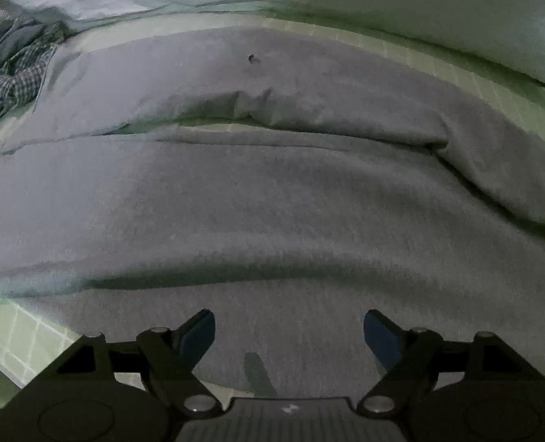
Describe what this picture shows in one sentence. A black two-fingered gripper is over a large piece of grey fabric spread on a pale green checked surface, with some dark checked cloth at the upper left.
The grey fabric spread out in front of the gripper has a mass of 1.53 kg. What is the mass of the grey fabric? 1.53 kg
From the camera, how far is the garment at (289,200)? Round it. 23 cm
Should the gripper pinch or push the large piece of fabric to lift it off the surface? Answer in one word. Pinch
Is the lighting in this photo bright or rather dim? The lighting is rather dim and soft, with muted colours.
